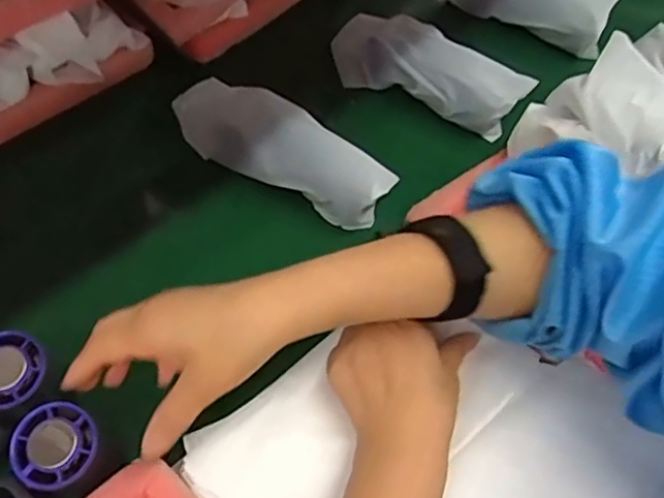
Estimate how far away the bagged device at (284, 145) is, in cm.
55.4
